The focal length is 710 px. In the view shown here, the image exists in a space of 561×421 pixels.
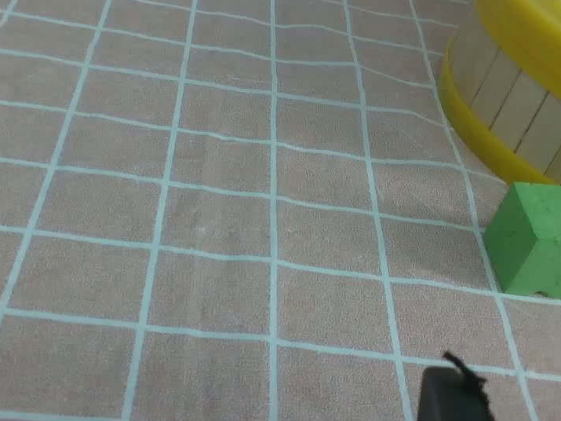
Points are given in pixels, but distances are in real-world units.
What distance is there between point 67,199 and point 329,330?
113mm

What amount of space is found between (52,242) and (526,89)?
0.209 meters

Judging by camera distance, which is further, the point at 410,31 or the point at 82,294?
the point at 410,31

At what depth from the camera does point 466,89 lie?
1.165 feet

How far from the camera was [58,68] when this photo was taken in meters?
0.339

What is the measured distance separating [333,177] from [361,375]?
0.108 m

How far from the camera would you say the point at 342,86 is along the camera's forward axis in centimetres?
38.5

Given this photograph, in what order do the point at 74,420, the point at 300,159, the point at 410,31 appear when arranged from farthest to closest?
1. the point at 410,31
2. the point at 300,159
3. the point at 74,420

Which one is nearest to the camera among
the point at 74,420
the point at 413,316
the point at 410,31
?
the point at 74,420

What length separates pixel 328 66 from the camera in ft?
1.306

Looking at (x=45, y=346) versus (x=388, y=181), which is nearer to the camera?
(x=45, y=346)

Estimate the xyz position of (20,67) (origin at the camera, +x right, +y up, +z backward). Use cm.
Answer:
(-12.2, 6.7, -33.3)

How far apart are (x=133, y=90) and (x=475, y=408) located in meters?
0.272

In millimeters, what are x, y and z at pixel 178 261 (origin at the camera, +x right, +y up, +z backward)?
(-38, -19, -262)

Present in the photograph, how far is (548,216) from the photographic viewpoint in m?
0.266

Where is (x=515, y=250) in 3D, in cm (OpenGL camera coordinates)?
(8.9, -1.6, -27.4)

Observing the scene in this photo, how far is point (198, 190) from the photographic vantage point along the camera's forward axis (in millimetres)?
294

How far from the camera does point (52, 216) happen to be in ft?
0.866

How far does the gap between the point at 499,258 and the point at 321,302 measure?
79 mm

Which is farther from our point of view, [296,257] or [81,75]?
[81,75]

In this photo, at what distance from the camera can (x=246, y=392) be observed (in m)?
0.225

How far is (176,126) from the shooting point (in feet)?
1.068

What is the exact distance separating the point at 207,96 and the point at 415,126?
0.107 meters
